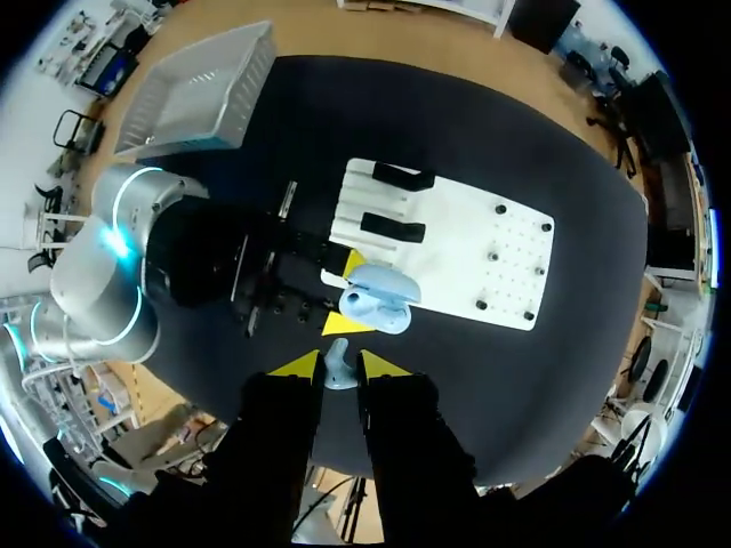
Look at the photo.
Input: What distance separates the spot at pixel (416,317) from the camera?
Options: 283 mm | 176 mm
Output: 283 mm
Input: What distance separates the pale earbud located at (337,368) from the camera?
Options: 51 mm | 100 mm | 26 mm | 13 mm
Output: 100 mm
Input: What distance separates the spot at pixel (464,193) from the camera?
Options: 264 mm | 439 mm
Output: 264 mm
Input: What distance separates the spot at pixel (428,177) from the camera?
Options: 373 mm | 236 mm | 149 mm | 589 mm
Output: 236 mm
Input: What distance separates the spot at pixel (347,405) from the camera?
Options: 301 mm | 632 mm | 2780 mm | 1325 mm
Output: 301 mm
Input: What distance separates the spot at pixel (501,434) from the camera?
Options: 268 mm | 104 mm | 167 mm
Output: 268 mm
